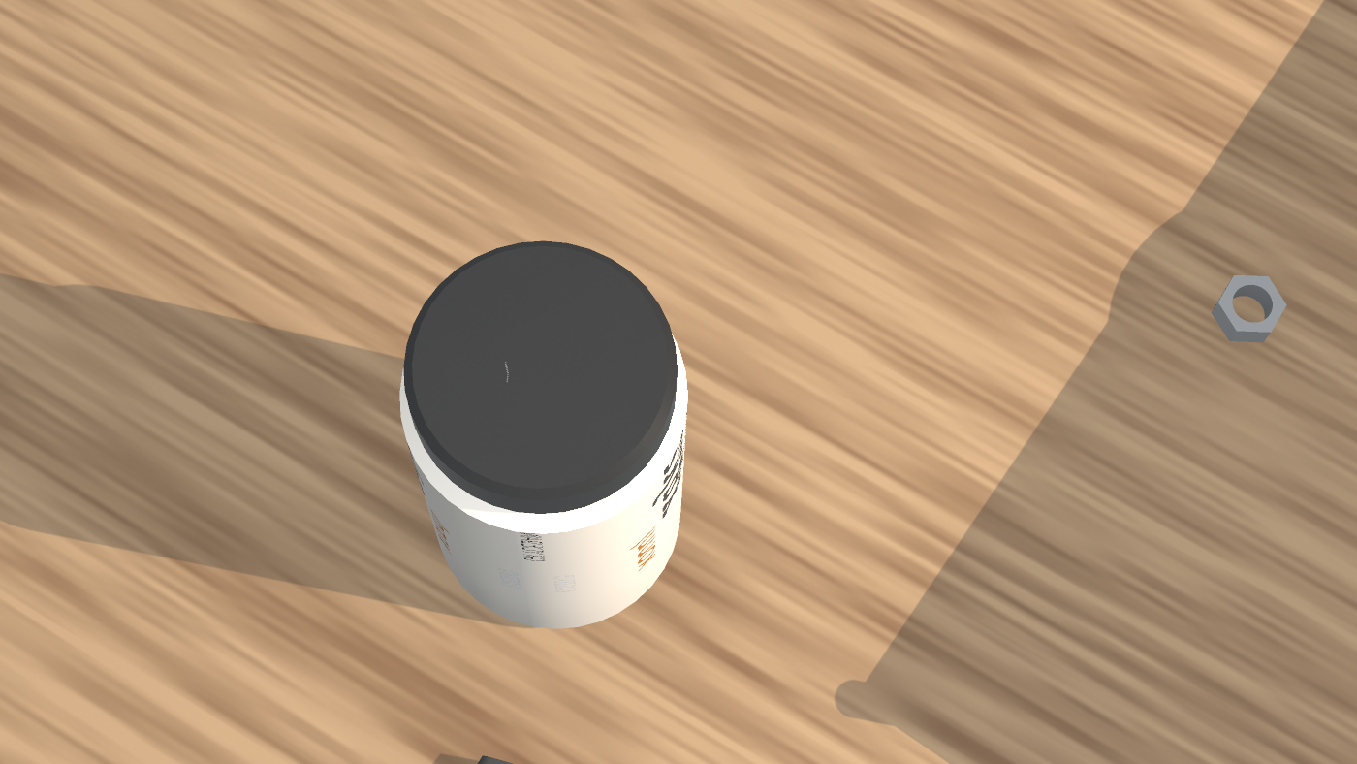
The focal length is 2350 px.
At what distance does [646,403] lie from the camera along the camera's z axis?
502 mm

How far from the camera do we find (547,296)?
510mm

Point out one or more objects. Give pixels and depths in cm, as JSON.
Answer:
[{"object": "nut", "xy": [1256, 292], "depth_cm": 63.7}]

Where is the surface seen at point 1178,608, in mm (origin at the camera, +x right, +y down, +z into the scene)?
(130, 59, 613)

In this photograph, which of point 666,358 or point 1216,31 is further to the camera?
point 1216,31

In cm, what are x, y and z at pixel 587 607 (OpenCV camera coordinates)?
(-2.3, 5.6, 58.6)

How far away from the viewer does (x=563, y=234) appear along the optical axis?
64.4 cm

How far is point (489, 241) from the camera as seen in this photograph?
2.110 ft

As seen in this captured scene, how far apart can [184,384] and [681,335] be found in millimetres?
134

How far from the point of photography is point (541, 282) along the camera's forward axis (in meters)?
0.511

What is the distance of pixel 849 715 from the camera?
60.3cm

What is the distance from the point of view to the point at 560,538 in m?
0.518

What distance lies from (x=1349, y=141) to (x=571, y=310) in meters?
0.263

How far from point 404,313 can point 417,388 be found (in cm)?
13.7

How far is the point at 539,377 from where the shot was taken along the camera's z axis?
504mm

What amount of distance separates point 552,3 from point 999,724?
23.7cm

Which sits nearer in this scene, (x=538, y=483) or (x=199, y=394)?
(x=538, y=483)

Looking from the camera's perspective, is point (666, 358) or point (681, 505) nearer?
point (666, 358)
